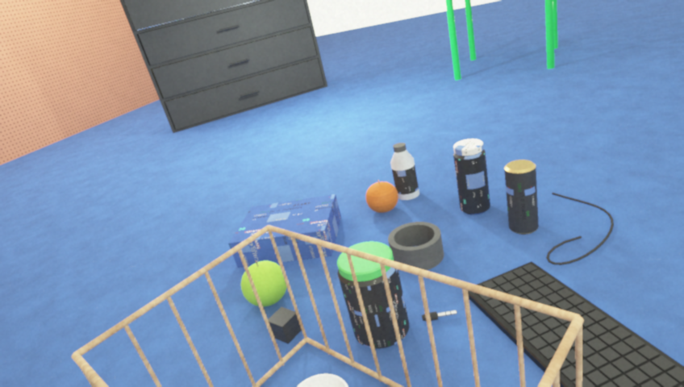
Query: How much further from the camera does point (276, 89) appear to be than the box located at (291, 218)? Use meters. Answer in a sentence.
Result: Along the optical axis, point (276, 89) is offset behind the box located at (291, 218) by 1.451 m.
Query: I need to know if the plug located at (440, 314) is closer than 0.4 m to the camera. (yes/no)
Result: no
Query: Given point (285, 79) and point (590, 372), return the one closer to the camera. Answer in a sentence.
Result: In this photo, of point (285, 79) and point (590, 372), the one closer to the camera is point (590, 372).
Query: Give an estimate of the distance between the plug located at (440, 314) and the box located at (291, 218). Use meters. Answer in a sentence.
Result: The Euclidean distance from the plug located at (440, 314) to the box located at (291, 218) measures 0.413 m.
